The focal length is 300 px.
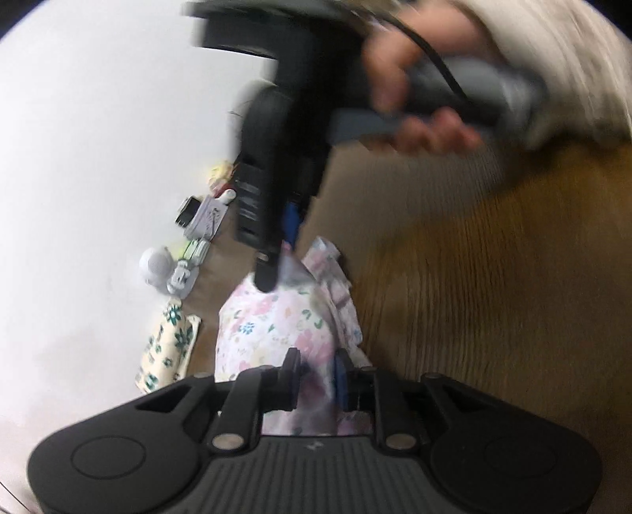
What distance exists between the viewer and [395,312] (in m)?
0.174

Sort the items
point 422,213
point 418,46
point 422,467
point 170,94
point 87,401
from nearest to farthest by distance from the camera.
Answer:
point 422,467, point 418,46, point 422,213, point 87,401, point 170,94

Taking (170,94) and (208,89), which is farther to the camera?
(208,89)

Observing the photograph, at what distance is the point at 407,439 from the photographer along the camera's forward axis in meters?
0.060

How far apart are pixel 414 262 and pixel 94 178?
73.5cm

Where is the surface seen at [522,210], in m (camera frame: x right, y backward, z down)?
(0.116, -0.132, -0.043)

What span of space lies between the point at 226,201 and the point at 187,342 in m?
0.388

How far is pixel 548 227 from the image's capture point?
11.6cm

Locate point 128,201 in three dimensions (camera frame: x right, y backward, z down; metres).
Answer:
(-0.453, -0.587, -0.206)

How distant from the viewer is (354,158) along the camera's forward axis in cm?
30.2

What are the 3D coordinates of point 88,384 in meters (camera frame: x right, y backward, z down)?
(-0.487, -0.462, 0.208)

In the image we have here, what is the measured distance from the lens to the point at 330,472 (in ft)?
0.169

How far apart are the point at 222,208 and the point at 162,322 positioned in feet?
1.128

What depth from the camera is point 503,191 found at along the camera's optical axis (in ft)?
0.478

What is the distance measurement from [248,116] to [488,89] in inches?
4.78

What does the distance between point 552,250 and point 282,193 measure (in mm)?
143

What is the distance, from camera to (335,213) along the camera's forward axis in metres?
0.277

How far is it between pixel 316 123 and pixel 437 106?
63 mm

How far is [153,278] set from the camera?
1.831ft

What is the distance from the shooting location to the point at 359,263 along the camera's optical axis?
0.219m

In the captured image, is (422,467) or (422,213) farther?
(422,213)

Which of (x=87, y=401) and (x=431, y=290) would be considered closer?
(x=431, y=290)

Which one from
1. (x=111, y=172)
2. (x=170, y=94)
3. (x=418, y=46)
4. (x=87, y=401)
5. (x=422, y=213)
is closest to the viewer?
(x=418, y=46)
